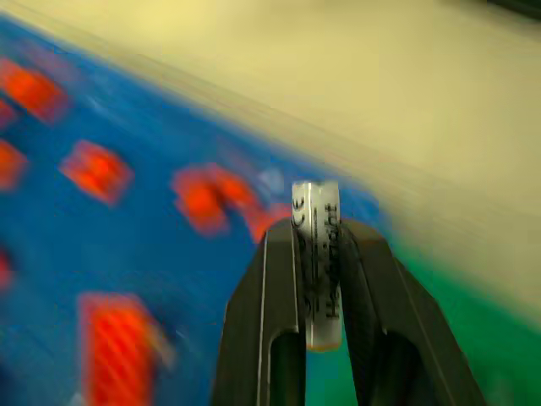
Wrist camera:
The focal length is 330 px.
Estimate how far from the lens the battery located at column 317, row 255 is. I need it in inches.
Depth: 3.5 inches.
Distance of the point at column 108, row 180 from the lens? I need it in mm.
The depth is 233 millimetres.
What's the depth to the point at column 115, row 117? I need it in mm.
It's 249 millimetres away.
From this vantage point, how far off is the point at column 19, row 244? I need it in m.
The depth is 0.222 metres.
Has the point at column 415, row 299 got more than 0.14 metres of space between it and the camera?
Nope.
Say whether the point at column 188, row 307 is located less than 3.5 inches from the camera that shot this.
Nope.
